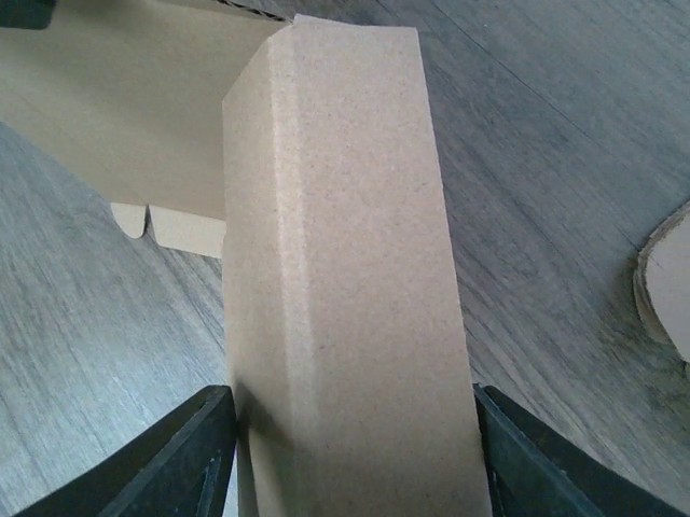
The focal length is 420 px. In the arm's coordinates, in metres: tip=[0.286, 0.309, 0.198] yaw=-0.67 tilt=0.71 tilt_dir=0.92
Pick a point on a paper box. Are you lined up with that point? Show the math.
Paper box: pixel (348, 366)
Spot straight below the gripper: (349, 410)
Gap right in the image: about 0.000 m
Gap up in the image: about 0.009 m
Image right, in the arm's axes = (cos(yaw), sin(yaw)) = (cos(-0.67), sin(-0.67)) = (0.784, -0.621)
Image up, in the arm's axes = (-sin(yaw), cos(yaw)) = (0.621, 0.784)
Move = gap right * image right + gap up * image up = 0.000 * (0.784, -0.621) + 0.009 * (0.621, 0.784) = (0.006, 0.007) m
Target = tip + move = (0.286, 0.309) + (0.006, 0.007) = (0.292, 0.316) m
Length of the move = sqrt(0.006^2 + 0.007^2) = 0.009 m
Lined up (within 0.02 m)? 0.009 < 0.02, so yes
